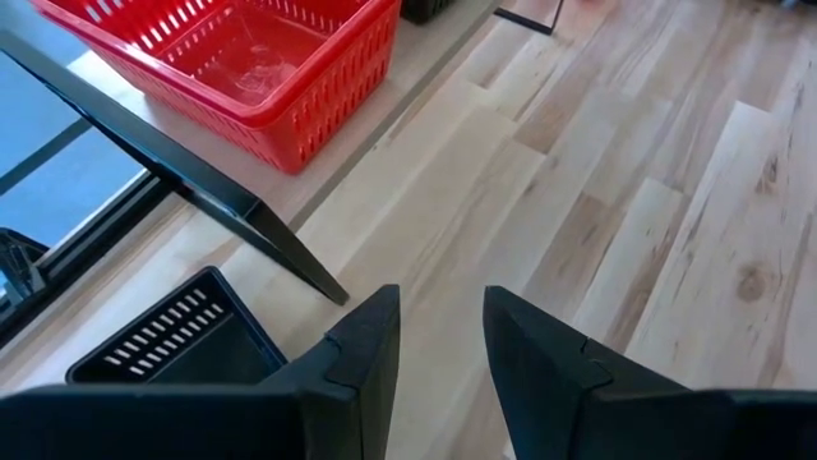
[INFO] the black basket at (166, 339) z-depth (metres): 0.31
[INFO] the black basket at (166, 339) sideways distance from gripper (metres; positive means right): -0.19
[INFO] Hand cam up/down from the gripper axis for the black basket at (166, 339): down
